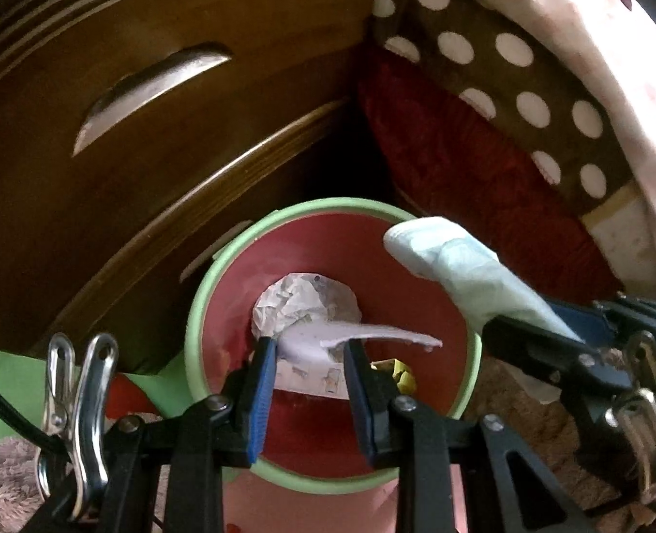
<question>How far does the surface at (434,391) lie from the point of view of this shot in inches? Format: JSON</question>
<answer>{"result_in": 10}</answer>
<question>the surface at (125,115) vs the surface at (357,215), which is further away
Format: JSON</question>
<answer>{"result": "surface at (357,215)"}</answer>
<question>Work out whether the surface at (447,138) or the surface at (243,54) is the more distant one. Format: JSON</question>
<answer>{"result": "surface at (447,138)"}</answer>
<question>I need the actual distance from the surface at (325,77) to the surface at (447,138), not the on-screen one. (in inches) Format: JSON</question>
<answer>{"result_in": 5}</answer>
<question>Estimate the distance between the camera and the surface at (325,77). (in inches) Format: JSON</question>
<answer>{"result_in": 9}</answer>
<question>Guess how far the surface at (458,314) is from the lens. (in inches) Format: JSON</question>
<answer>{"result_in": 10}</answer>
